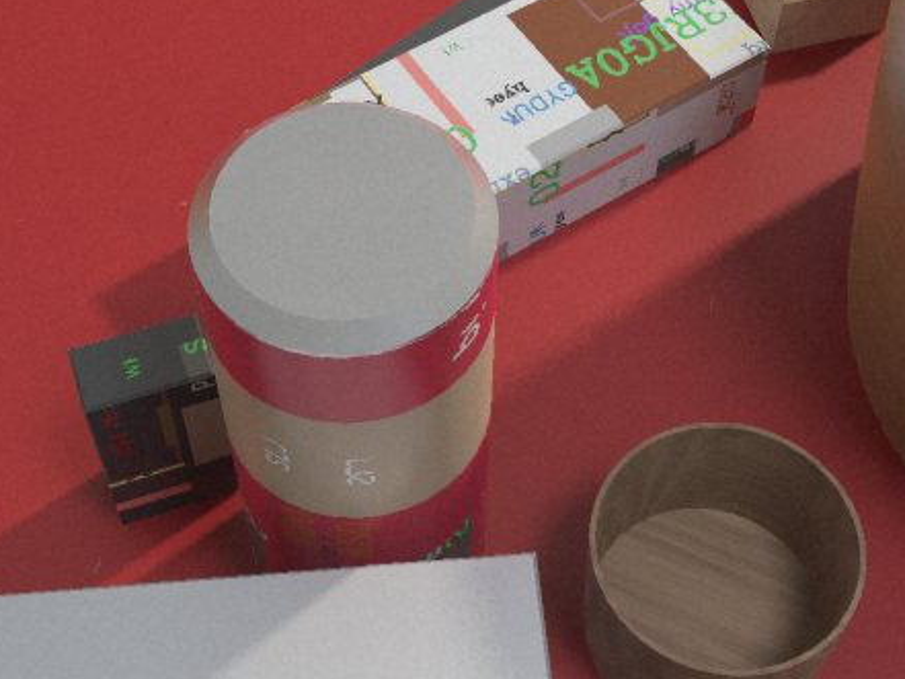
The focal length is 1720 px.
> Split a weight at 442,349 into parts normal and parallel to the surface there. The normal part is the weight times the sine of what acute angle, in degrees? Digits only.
0
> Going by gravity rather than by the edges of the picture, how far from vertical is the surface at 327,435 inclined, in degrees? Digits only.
0
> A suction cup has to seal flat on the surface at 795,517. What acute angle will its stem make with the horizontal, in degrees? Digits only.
2
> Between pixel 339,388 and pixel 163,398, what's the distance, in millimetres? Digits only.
88
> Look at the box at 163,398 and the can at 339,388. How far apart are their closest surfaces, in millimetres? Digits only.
8
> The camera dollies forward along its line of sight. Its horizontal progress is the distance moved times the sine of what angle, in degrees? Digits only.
32
